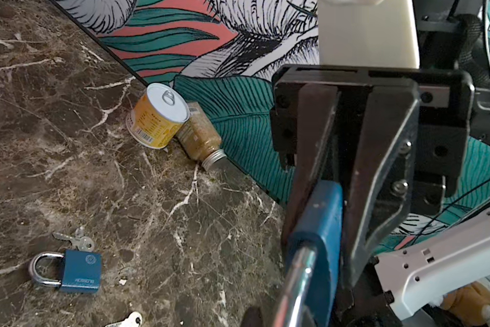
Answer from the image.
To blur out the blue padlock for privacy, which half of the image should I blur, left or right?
left
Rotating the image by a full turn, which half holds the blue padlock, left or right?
left
